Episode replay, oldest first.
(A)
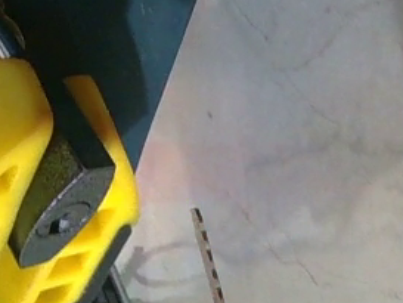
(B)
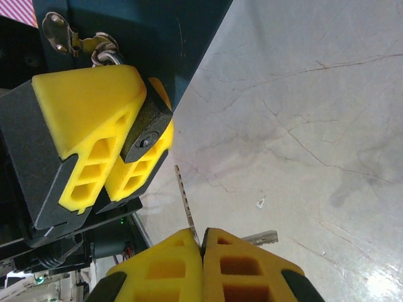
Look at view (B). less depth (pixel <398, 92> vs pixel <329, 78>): pixel <398, 92>
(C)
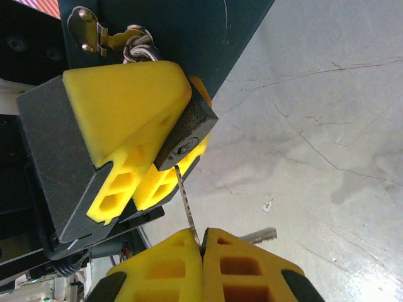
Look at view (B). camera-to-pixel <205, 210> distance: 23.3 cm
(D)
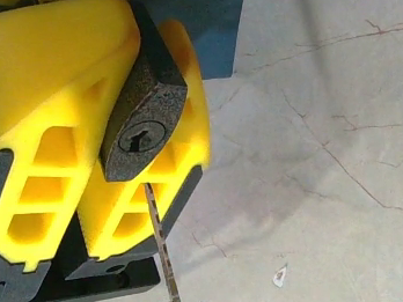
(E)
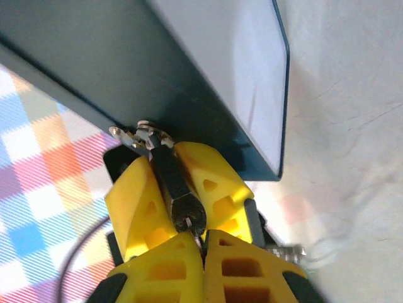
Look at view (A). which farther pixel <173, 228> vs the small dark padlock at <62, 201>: pixel <173, 228>
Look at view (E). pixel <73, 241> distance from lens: 68.9 cm
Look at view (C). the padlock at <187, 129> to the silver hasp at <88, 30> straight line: 6.3 cm
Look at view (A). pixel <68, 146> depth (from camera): 10.1 cm
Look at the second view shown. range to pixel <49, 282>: 119.0 cm
